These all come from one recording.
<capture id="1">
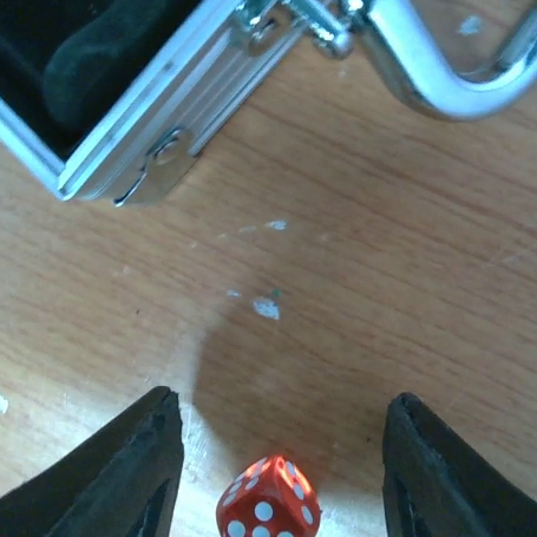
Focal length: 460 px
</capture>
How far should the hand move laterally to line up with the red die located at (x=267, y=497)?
Left: 0.4 cm.
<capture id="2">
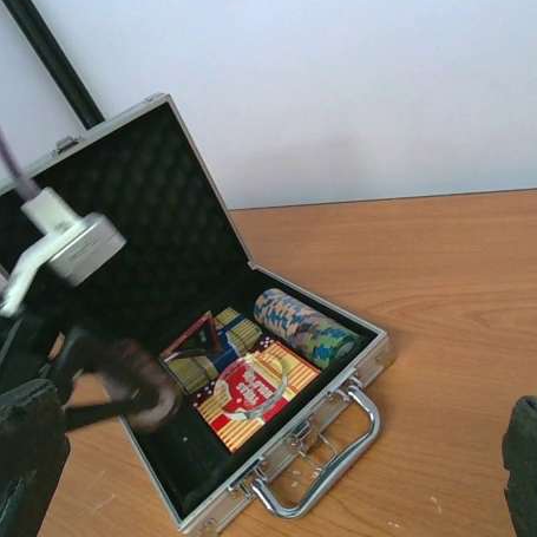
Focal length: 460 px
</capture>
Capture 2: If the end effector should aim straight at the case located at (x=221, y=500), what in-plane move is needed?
Left: 4.4 cm / down: 21.9 cm.
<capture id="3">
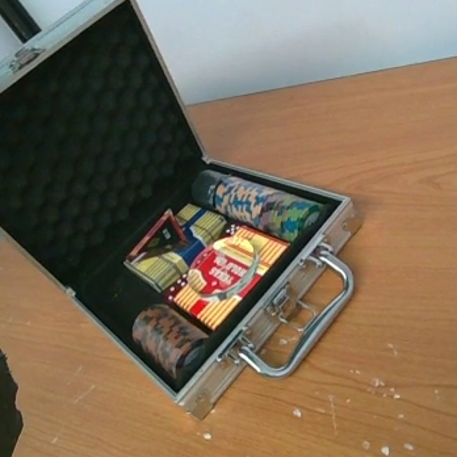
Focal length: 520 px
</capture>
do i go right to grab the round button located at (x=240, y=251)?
No.
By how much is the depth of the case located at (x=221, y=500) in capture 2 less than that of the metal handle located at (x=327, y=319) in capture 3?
6.2 cm.
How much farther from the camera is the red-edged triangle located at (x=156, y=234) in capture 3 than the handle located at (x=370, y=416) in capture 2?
17.2 cm.
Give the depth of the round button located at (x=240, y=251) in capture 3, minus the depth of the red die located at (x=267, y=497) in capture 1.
34.5 cm.
